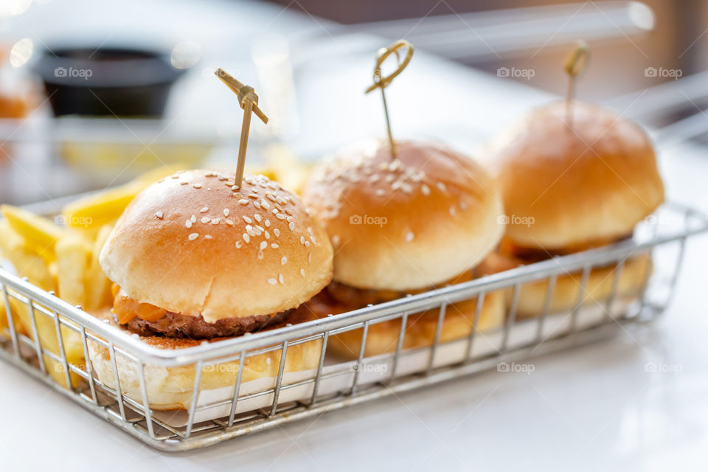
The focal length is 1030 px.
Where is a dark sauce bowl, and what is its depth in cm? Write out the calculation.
Location: (107, 80)
Edges: (40, 76), (173, 83)
Size in pixels = sqrt((173 - 40)^2 + (83 - 76)^2) = 133 px
Physical size: about 6.4 cm
Distance = focal length * physical size / size in pixels = 1030 * 6.4 / 133 = 49.6 cm
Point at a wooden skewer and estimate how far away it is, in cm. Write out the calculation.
Location: (248, 108)
Edges: (234, 78), (240, 186)
Size in pixels = sqrt((240 - 234)^2 + (186 - 78)^2) = 108 px
Physical size: about 3.3 cm
Distance = focal length * physical size / size in pixels = 1030 * 3.3 / 108 = 31.5 cm
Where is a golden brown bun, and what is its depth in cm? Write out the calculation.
Location: (183, 376)
Edges: (99, 376), (318, 358)
Size in pixels = sqrt((318 - 99)^2 + (376 - 358)^2) = 220 px
Physical size: about 6.5 cm
Distance = focal length * physical size / size in pixels = 1030 * 6.5 / 220 = 30.4 cm
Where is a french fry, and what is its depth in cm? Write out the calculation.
Location: (108, 202)
Edges: (66, 224), (173, 167)
Size in pixels = sqrt((173 - 66)^2 + (224 - 167)^2) = 121 px
Physical size: about 4.3 cm
Distance = focal length * physical size / size in pixels = 1030 * 4.3 / 121 = 36.6 cm
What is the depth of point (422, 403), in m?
0.343
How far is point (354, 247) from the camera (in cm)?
34.9
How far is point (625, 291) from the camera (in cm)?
39.0
